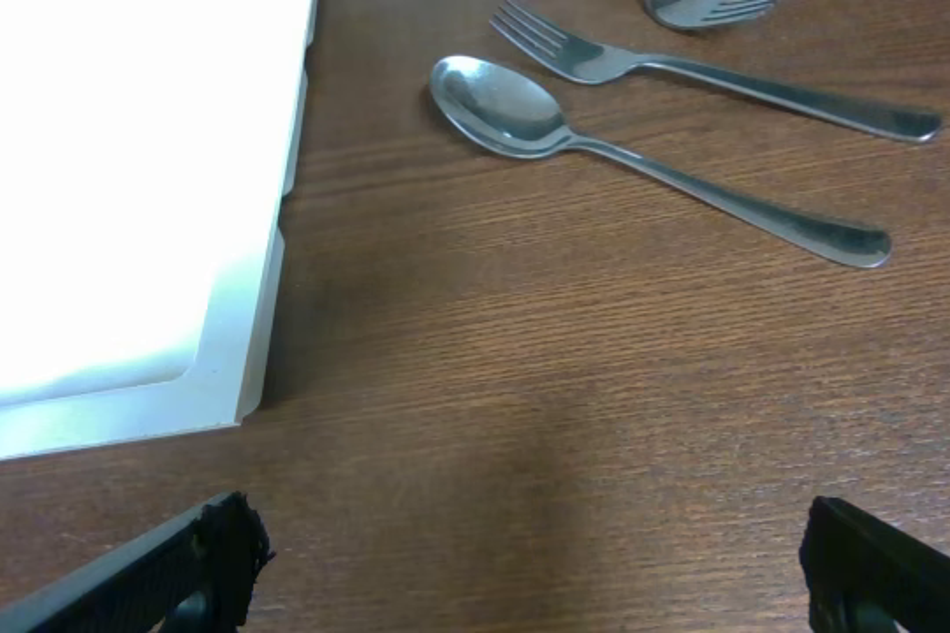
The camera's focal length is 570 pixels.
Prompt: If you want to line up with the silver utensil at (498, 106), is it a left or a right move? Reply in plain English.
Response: Horizontally, the silver utensil at (498, 106) is offset from the gripper to the left.

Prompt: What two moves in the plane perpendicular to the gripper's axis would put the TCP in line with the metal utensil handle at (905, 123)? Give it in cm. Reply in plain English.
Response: The alignment correction needed for the metal utensil handle at (905, 123) in the end effector's frame is 15.2 centimetres right and 4.6 centimetres up.

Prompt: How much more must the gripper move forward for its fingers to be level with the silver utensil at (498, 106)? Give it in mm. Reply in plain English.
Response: Counting only the direction the gripper points, the silver utensil at (498, 106) is ahead of the jaw tips by 202 millimetres.

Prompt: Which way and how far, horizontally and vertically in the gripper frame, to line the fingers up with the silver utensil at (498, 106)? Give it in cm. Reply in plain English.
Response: The in-plane displacement from the gripper axis to the silver utensil at (498, 106) amounts to 1.4 centimetres left and 5.0 centimetres up.

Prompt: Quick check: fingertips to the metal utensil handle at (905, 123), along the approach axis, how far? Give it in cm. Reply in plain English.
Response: The axial distance from the jaws to the metal utensil handle at (905, 123) is 16.9 centimetres.

